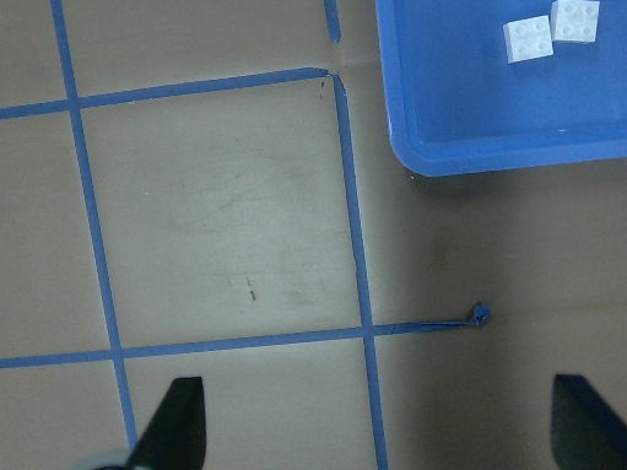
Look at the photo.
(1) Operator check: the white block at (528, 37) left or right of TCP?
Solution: The white block at (528, 37)? right.
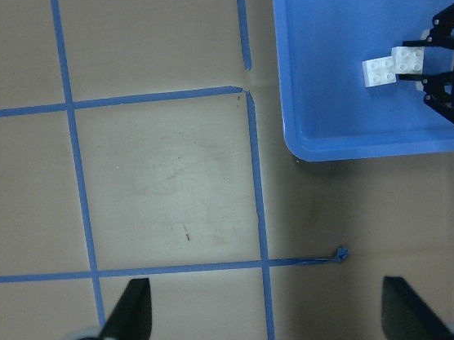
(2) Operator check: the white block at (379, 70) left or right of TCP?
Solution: The white block at (379, 70)? right.
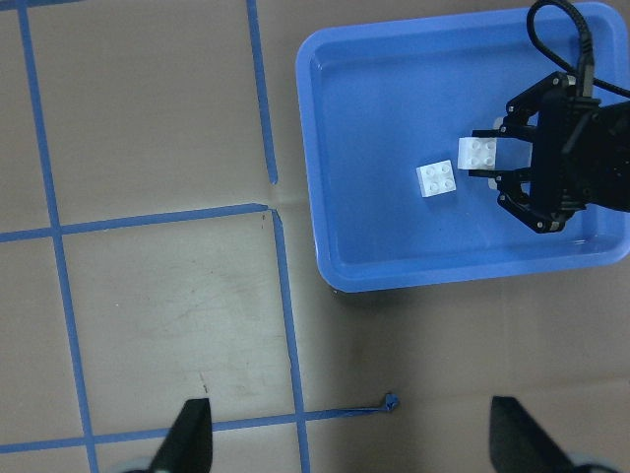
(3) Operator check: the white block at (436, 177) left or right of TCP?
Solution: The white block at (436, 177)? right.
